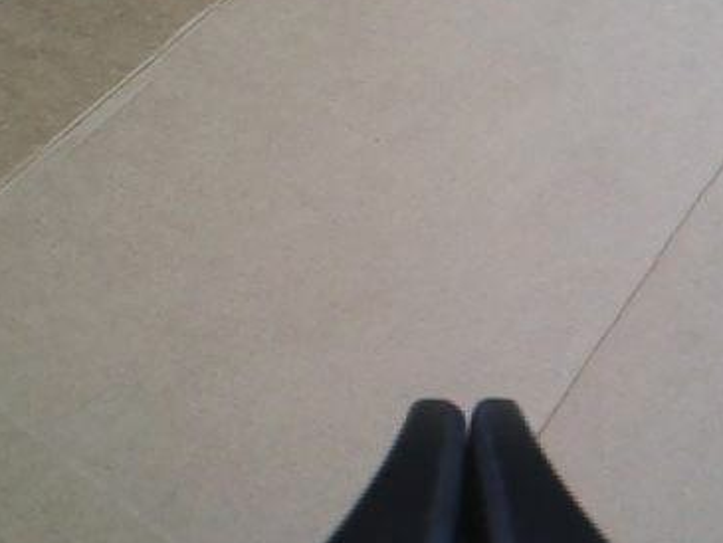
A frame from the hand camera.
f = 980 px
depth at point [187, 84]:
35.6 centimetres
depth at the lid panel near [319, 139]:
33.5 centimetres
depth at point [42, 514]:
27.6 centimetres
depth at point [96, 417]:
28.9 centimetres
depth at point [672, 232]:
29.8 centimetres
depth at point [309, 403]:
28.3 centimetres
